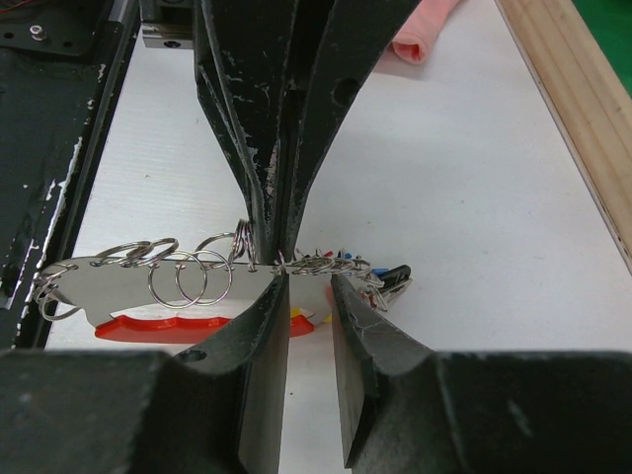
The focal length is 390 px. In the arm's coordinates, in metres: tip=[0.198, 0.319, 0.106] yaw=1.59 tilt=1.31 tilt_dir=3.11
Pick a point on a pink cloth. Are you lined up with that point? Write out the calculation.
Pink cloth: at (413, 43)
Where the gripper would land, going straight down: (298, 303)
Error right in the picture ≈ 0.104 m
Error up in the picture ≈ 0.247 m
Picture right, in the arm's axes = (cos(yaw), sin(yaw)) = (cos(1.59), sin(1.59)) = (-0.019, 1.000)
Picture up, in the arm's axes = (-sin(yaw), cos(yaw)) = (-1.000, -0.019)
Move = error right * picture right + error up * picture up = 0.104 * (-0.019, 1.000) + 0.247 * (-1.000, -0.019) = (-0.249, 0.099) m
Goal = tip + move = (0.198, 0.319) + (-0.249, 0.099) = (-0.051, 0.418) m
Distance to move = sqrt((-0.249)^2 + 0.099^2) = 0.268 m
Lined up (within 0.02 m)? 0.268 >= 0.02, so no
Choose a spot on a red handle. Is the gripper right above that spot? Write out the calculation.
Red handle: at (123, 328)
Where the gripper would land, going straight down: (298, 303)
Error right in the picture ≈ -0.076 m
Error up in the picture ≈ -0.014 m
Picture right, in the arm's axes = (cos(yaw), sin(yaw)) = (cos(1.59), sin(1.59)) = (-0.019, 1.000)
Picture up, in the arm's axes = (-sin(yaw), cos(yaw)) = (-1.000, -0.019)
Move = error right * picture right + error up * picture up = -0.076 * (-0.019, 1.000) + (-0.014) * (-1.000, -0.019) = (0.015, -0.076) m
Goal = tip + move = (0.198, 0.319) + (0.015, -0.076) = (0.213, 0.243) m
Distance to move = sqrt(0.015^2 + (-0.076)^2) = 0.077 m
Lined up (within 0.02 m)? 0.077 >= 0.02, so no
